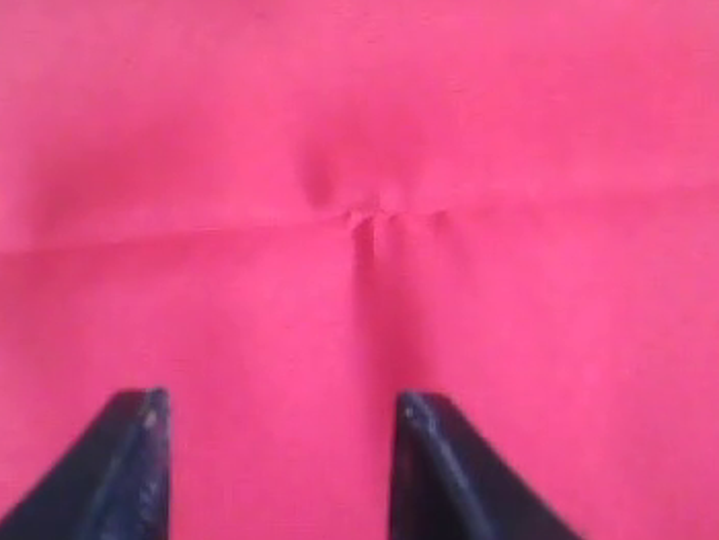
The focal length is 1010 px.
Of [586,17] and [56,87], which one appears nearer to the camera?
[56,87]

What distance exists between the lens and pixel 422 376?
1.058 ft

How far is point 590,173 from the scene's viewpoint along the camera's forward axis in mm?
363

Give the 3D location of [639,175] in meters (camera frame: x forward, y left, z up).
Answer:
(0.366, -0.099, 0.034)

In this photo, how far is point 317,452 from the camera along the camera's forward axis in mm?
307

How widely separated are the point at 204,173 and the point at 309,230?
40 mm

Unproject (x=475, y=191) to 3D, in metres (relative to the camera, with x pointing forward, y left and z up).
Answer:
(0.351, -0.040, 0.027)

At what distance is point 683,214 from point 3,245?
0.231 metres

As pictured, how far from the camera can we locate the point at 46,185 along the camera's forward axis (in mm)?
320

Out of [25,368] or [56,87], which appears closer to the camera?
[25,368]

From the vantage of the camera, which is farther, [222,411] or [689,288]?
[689,288]

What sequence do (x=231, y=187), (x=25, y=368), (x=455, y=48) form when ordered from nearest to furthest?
(x=25, y=368) < (x=231, y=187) < (x=455, y=48)

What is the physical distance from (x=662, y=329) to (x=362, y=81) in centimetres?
13.1

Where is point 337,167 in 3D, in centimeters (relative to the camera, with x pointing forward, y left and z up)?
(34.2, 0.7, 3.5)

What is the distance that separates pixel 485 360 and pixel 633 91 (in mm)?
123

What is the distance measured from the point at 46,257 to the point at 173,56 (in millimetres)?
86

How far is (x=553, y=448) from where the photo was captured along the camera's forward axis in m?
0.323

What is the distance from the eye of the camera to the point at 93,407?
0.976 ft

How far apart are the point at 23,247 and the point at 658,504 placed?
0.691 ft

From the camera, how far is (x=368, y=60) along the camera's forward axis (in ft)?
1.183

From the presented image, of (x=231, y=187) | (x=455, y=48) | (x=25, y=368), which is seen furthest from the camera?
(x=455, y=48)

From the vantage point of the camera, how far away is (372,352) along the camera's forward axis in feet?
1.056

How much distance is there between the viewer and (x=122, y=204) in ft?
1.060
